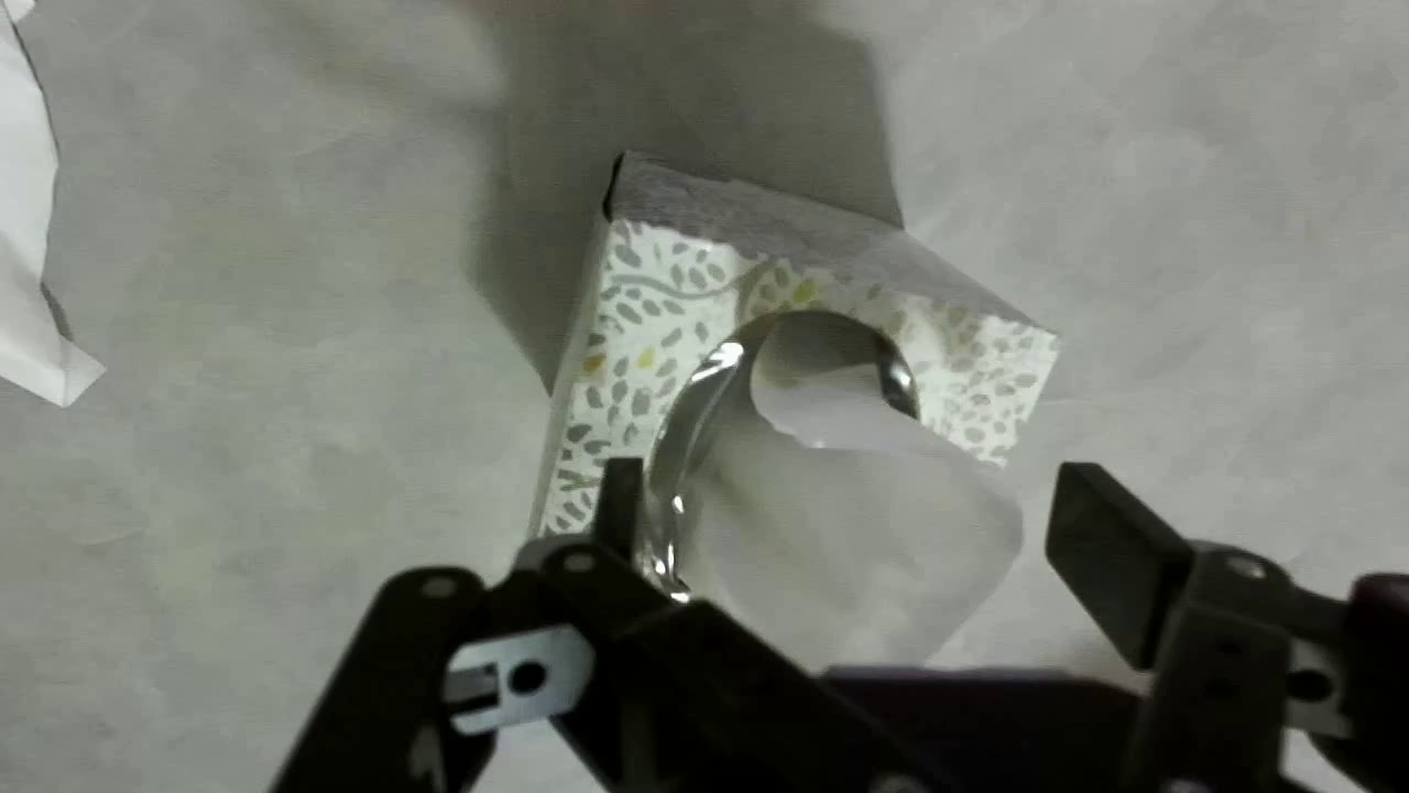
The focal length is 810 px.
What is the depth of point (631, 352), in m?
0.192
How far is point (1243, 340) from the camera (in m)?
0.342
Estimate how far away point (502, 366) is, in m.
0.331
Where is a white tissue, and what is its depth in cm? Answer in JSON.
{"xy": [859, 518], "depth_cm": 17.5}
